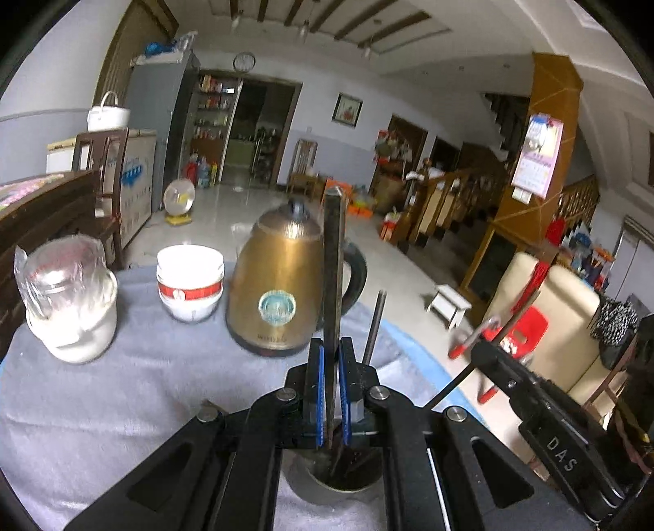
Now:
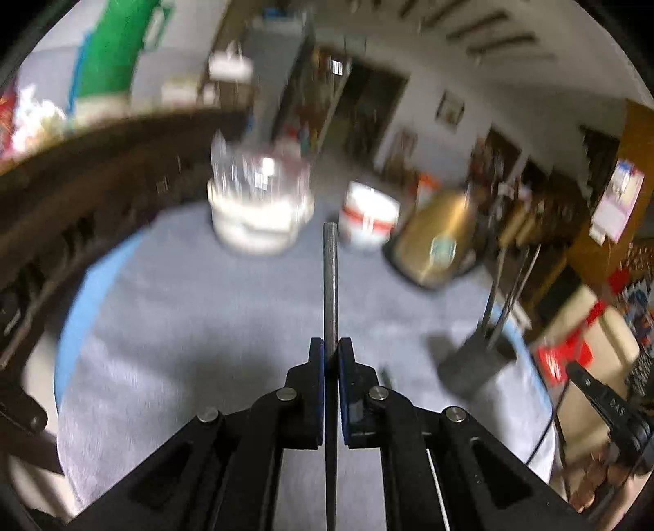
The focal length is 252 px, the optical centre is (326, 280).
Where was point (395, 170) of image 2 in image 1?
[299, 182]
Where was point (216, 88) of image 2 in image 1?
[90, 150]
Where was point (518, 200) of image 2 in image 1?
[430, 183]
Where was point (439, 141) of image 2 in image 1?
[340, 142]
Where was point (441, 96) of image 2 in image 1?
[336, 97]
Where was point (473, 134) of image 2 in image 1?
[374, 129]
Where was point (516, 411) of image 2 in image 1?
hidden
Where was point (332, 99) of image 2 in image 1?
[225, 125]
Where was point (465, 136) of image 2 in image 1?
[366, 132]
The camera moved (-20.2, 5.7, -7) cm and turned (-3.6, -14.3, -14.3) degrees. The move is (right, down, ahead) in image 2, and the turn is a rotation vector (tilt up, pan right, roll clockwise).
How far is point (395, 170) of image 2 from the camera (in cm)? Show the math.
In image 1: (299, 182)
Lens distortion: too large to triangulate
Depth ≈ 409.6 cm
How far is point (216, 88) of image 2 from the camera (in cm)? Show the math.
In image 1: (90, 150)
Lens distortion: too large to triangulate
Depth ≈ 101.2 cm
